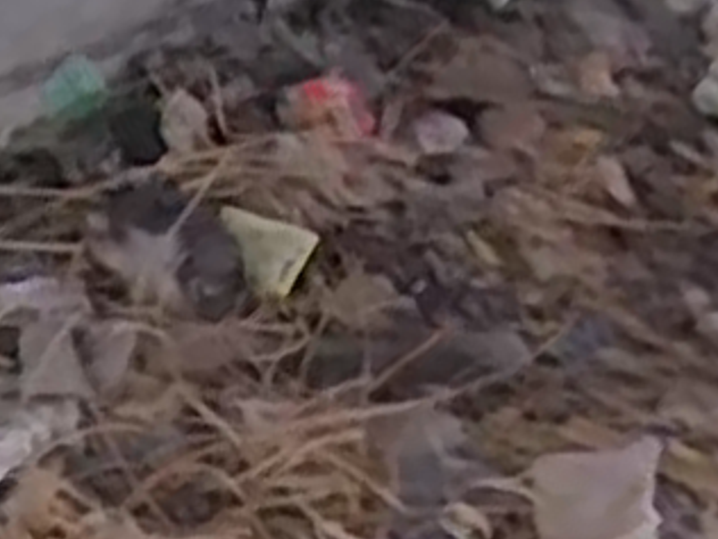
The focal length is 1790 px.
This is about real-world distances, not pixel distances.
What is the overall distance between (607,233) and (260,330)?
35.6cm

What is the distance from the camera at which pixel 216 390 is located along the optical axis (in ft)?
4.178

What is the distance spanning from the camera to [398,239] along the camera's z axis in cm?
148.4

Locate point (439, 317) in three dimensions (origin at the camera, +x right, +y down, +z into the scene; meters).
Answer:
(0.063, 0.038, 1.412)

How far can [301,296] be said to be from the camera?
138.9 centimetres

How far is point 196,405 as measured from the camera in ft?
4.107

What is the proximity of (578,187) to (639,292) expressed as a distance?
17.3cm

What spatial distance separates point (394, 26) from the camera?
168.5 centimetres

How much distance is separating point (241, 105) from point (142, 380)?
40.9 cm

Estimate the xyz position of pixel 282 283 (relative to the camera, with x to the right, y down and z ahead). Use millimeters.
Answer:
(-59, 11, 1385)

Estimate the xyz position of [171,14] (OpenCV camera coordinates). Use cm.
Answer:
(-16.7, -22.4, 159.4)

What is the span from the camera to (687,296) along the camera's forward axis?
143.0 centimetres

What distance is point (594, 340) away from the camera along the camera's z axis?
138.1 centimetres

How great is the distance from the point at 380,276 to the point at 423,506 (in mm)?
304

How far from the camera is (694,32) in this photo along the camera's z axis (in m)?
1.837

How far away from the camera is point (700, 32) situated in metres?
1.853

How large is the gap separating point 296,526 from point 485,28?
0.758m

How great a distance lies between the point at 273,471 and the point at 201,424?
7.5 cm
